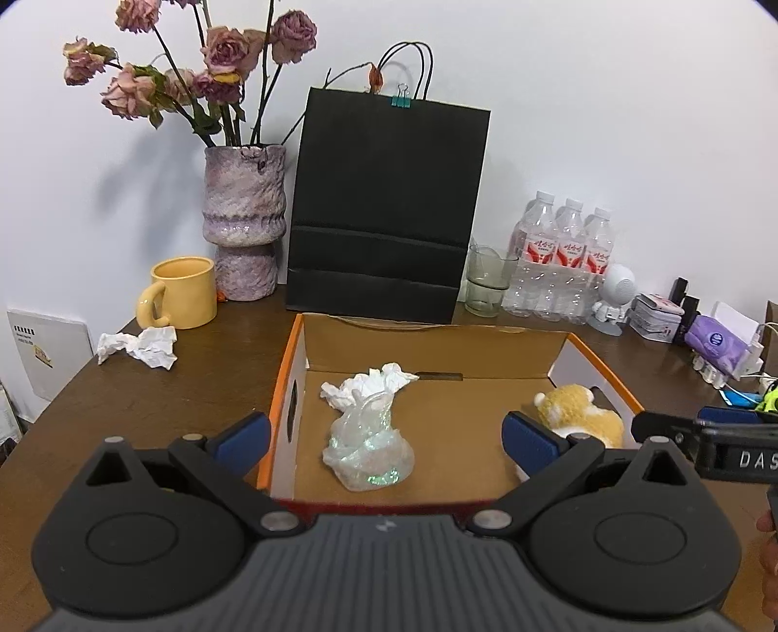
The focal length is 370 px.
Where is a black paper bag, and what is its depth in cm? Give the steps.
Location: (384, 209)
Edge pixels: (293, 196), (473, 220)
Span in pixels = sqrt((473 - 293)**2 + (220 - 196)**2) = 182 px
Physical span ~ 25.2 cm
Depth = focal length * physical span / span in pixels = 370 * 25.2 / 182 = 51.2 cm
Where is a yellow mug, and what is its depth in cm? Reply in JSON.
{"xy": [180, 291], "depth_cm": 42.1}
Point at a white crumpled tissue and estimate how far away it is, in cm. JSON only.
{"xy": [372, 387], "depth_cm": 34.4}
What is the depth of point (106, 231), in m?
0.578
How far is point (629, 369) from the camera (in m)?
0.505
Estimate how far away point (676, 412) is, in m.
0.405
